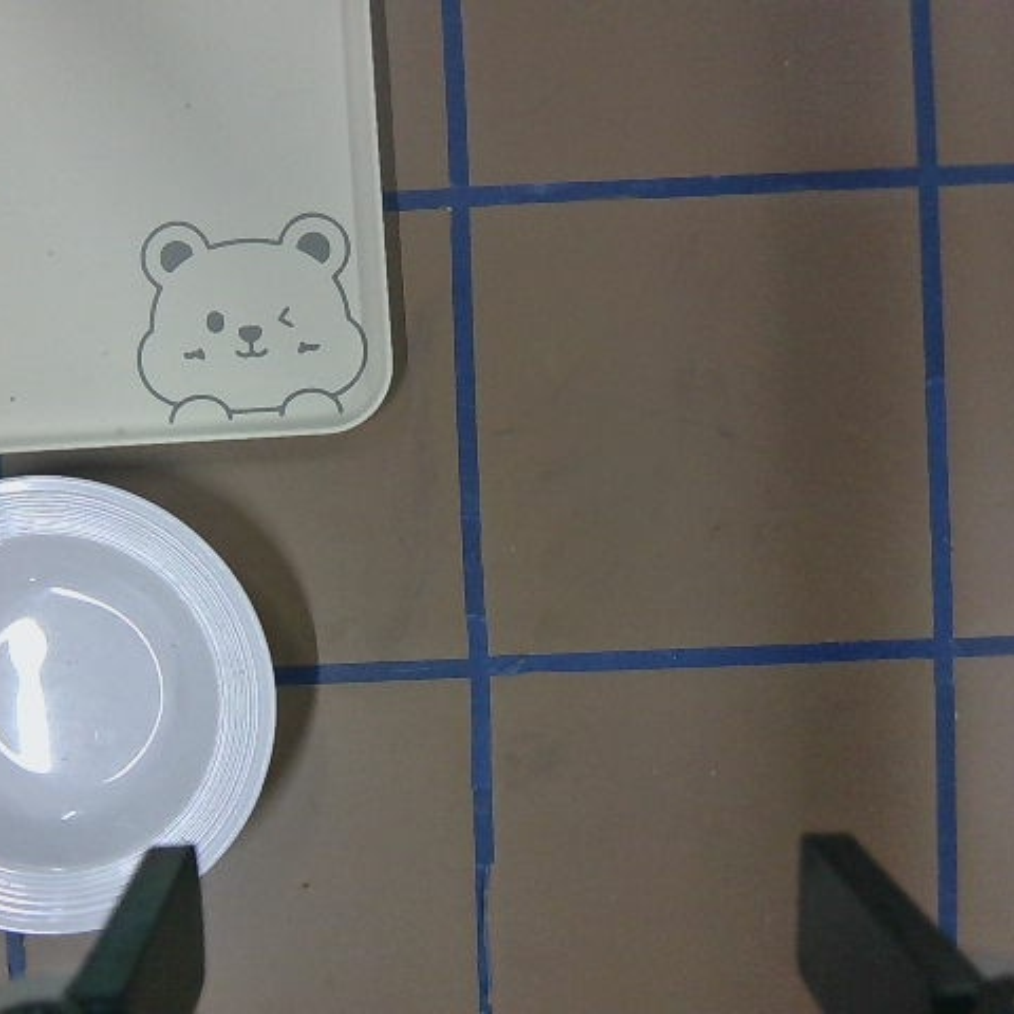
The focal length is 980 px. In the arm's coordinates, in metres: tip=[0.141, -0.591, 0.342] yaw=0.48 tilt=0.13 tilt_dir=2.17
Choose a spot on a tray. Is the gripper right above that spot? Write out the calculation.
Tray: at (17, 256)
Where the gripper would land: (458, 642)
Error right in the image ≈ -0.219 m
Error up in the image ≈ 0.199 m
Image right, in the arm's axes = (cos(yaw), sin(yaw)) = (cos(0.48), sin(0.48)) = (0.887, 0.462)
Image up, in the arm's axes = (-sin(yaw), cos(yaw)) = (-0.462, 0.887)
Move = error right * image right + error up * image up = -0.219 * (0.887, 0.462) + 0.199 * (-0.462, 0.887) = (-0.286, 0.075) m
New position = tip + move = (0.141, -0.591) + (-0.286, 0.075) = (-0.145, -0.516) m
Distance to move = sqrt((-0.286)^2 + 0.075^2) = 0.296 m
Lined up (within 0.02 m)? 0.296 >= 0.02, so no
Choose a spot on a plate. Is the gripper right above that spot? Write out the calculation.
Plate: at (49, 702)
Where the gripper would land: (458, 642)
Error right in the image ≈ -0.209 m
Error up in the image ≈ -0.027 m
Image right, in the arm's axes = (cos(yaw), sin(yaw)) = (cos(0.48), sin(0.48)) = (0.887, 0.462)
Image up, in the arm's axes = (-sin(yaw), cos(yaw)) = (-0.462, 0.887)
Move = error right * image right + error up * image up = -0.209 * (0.887, 0.462) + (-0.027) * (-0.462, 0.887) = (-0.173, -0.121) m
New position = tip + move = (0.141, -0.591) + (-0.173, -0.121) = (-0.032, -0.712) m
Distance to move = sqrt((-0.173)^2 + (-0.121)^2) = 0.211 m
Lined up (within 0.02 m)? 0.211 >= 0.02, so no
